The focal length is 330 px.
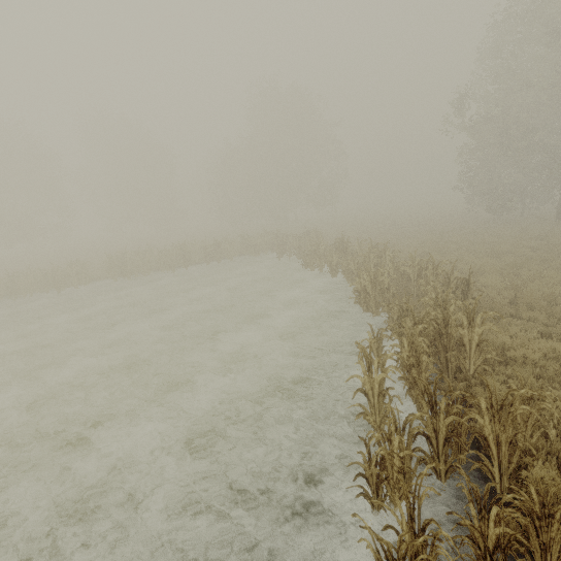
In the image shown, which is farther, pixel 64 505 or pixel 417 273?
pixel 417 273

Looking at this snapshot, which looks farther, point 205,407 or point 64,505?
point 205,407

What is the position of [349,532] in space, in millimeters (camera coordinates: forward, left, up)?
(4889, -973, -3591)

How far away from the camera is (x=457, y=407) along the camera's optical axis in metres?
5.41

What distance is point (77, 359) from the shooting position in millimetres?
11947

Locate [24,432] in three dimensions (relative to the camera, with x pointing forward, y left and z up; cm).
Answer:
(816, 634, -374)

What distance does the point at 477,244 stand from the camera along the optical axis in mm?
20731

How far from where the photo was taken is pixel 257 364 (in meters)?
10.3

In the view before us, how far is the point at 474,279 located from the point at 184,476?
1321 centimetres

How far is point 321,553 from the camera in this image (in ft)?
15.4

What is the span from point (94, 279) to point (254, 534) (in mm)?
22926

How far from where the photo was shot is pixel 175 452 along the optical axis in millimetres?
7025

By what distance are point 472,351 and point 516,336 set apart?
2346 mm

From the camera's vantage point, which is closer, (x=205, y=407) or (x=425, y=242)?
(x=205, y=407)

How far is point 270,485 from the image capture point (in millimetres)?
5889

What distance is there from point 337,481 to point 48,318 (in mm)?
16692

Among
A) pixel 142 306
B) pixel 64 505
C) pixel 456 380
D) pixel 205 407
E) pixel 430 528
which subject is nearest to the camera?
pixel 430 528

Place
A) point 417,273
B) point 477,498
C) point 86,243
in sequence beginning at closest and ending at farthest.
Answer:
point 477,498 → point 417,273 → point 86,243

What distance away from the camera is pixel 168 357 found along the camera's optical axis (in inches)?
455
